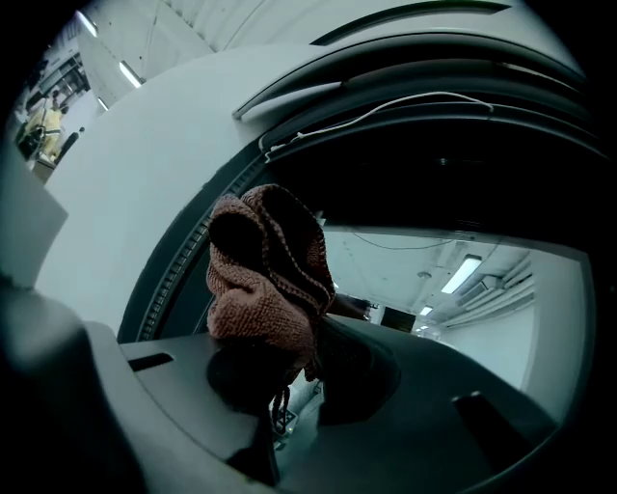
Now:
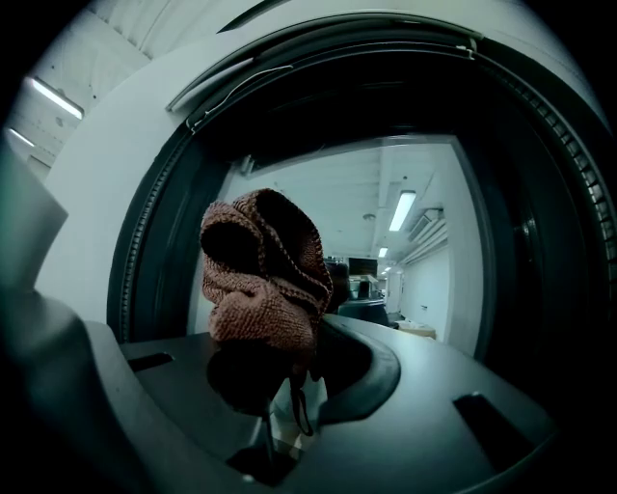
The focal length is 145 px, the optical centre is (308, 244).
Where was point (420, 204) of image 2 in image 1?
[481, 269]
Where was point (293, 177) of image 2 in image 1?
hidden
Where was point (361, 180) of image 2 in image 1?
hidden
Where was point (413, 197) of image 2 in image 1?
[478, 263]
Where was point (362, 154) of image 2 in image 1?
hidden
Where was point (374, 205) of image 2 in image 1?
[433, 264]
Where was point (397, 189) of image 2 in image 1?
[461, 250]
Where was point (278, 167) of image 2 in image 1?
[370, 232]
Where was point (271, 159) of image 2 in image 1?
[366, 222]
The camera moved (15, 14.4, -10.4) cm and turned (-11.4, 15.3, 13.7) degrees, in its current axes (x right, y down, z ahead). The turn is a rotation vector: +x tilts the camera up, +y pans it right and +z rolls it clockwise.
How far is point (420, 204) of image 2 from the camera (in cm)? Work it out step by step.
Same point in image 1: (481, 269)
Lens distortion: too large to triangulate
Depth ≈ 196.6 cm
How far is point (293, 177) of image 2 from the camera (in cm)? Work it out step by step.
Same point in image 1: hidden, so can't triangulate
Depth ≈ 213.8 cm
